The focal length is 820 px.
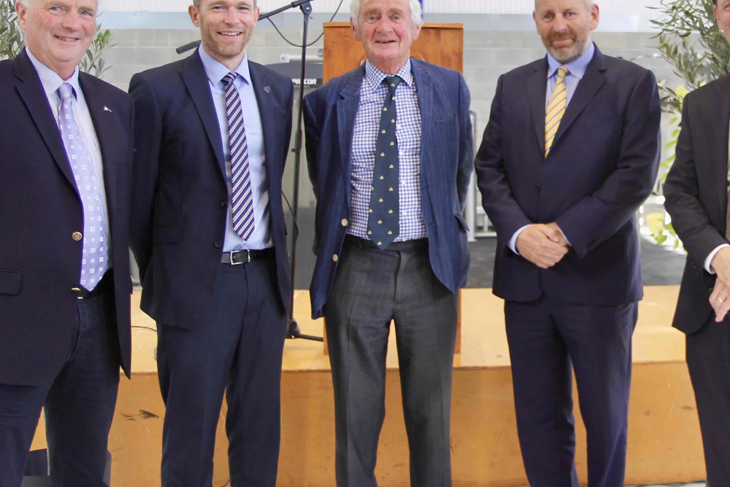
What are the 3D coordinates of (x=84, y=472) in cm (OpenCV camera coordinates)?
(-71, 58, 209)

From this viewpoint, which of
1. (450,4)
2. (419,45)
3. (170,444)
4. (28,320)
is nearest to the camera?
(28,320)

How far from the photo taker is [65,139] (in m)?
1.95

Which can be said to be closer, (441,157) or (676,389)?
(441,157)

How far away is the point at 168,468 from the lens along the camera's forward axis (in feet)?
7.71

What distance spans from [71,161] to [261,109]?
0.62 m

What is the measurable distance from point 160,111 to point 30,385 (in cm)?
83

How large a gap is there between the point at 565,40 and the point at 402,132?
543 millimetres

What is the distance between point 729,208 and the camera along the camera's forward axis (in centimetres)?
213

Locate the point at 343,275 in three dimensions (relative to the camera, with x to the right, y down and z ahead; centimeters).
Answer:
(-6, 10, 251)

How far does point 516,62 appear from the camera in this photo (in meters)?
8.99

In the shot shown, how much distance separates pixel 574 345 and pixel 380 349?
1.94 ft

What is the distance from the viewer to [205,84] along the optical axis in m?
2.32

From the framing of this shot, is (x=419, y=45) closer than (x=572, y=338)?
No

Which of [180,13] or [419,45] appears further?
[180,13]

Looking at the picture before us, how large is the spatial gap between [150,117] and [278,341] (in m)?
0.74

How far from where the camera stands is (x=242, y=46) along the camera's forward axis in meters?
2.34

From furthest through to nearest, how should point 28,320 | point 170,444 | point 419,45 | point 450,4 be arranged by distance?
point 450,4
point 419,45
point 170,444
point 28,320

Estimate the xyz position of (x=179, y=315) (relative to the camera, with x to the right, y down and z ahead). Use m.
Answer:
(-0.51, 0.20, 2.26)

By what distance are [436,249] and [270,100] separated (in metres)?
0.66

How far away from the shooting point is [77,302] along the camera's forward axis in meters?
1.96

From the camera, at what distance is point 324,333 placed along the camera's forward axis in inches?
150

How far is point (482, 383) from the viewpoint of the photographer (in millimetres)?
3152
